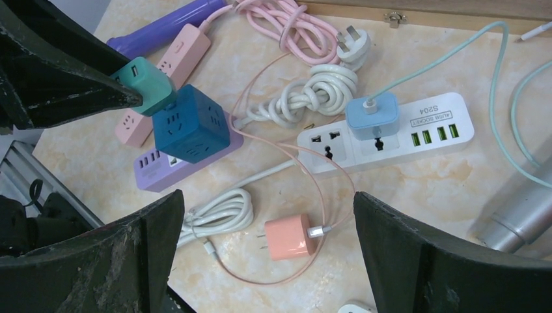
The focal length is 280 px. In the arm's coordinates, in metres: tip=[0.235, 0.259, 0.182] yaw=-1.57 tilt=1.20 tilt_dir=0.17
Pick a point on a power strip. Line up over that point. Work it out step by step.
Power strip: at (435, 128)
Spot straight below the gripper: (334, 220)
Offset right in the image ≈ 0.103 m
Offset up in the image ≈ 0.075 m
Image right, in the arm's axes = (cos(yaw), sin(yaw)) = (cos(-1.57), sin(-1.57)) = (0.001, -1.000)
Image up, in the arm's axes = (-sin(yaw), cos(yaw)) = (1.000, 0.001)
Move = offset right × image right + offset up × image up = 0.103 × (0.001, -1.000) + 0.075 × (1.000, 0.001) = (0.075, -0.103) m
Target = tip + move = (0.235, 0.259) + (0.075, -0.103) = (0.310, 0.156) m
Length of the move = √(0.075² + (-0.103)²) = 0.127 m
Already lined up (within 0.02 m)? 0.127 ≥ 0.02, so no
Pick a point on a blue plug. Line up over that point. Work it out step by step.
Blue plug: at (190, 126)
Spot straight below the gripper: (334, 220)
Offset right in the image ≈ -0.121 m
Offset up in the image ≈ 0.089 m
Image right, in the arm's axes = (cos(yaw), sin(yaw)) = (cos(-1.57), sin(-1.57)) = (0.001, -1.000)
Image up, in the arm's axes = (-sin(yaw), cos(yaw)) = (1.000, 0.001)
Move = offset right × image right + offset up × image up = -0.121 × (0.001, -1.000) + 0.089 × (1.000, 0.001) = (0.089, 0.121) m
Target = tip + move = (0.235, 0.259) + (0.089, 0.121) = (0.324, 0.380) m
Length of the move = √(0.089² + 0.121²) = 0.150 m
Already lined up (within 0.02 m)? 0.150 ≥ 0.02, so no
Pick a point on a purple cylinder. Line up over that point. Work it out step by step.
Purple cylinder: at (135, 45)
Spot straight below the gripper: (334, 220)
Offset right in the image ≈ -0.294 m
Offset up in the image ≈ 0.278 m
Image right, in the arm's axes = (cos(yaw), sin(yaw)) = (cos(-1.57), sin(-1.57)) = (0.001, -1.000)
Image up, in the arm's axes = (-sin(yaw), cos(yaw)) = (1.000, 0.001)
Move = offset right × image right + offset up × image up = -0.294 × (0.001, -1.000) + 0.278 × (1.000, 0.001) = (0.278, 0.294) m
Target = tip + move = (0.235, 0.259) + (0.278, 0.294) = (0.513, 0.553) m
Length of the move = √(0.278² + 0.294²) = 0.405 m
Already lined up (within 0.02 m)? 0.405 ≥ 0.02, so no
